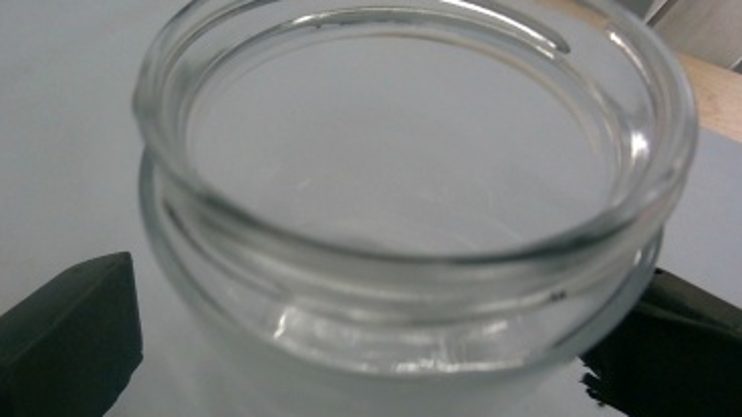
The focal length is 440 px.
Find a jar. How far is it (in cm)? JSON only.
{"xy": [416, 158], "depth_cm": 20.5}
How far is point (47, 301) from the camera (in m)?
0.069
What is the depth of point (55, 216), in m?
0.184
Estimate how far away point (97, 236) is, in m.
0.176
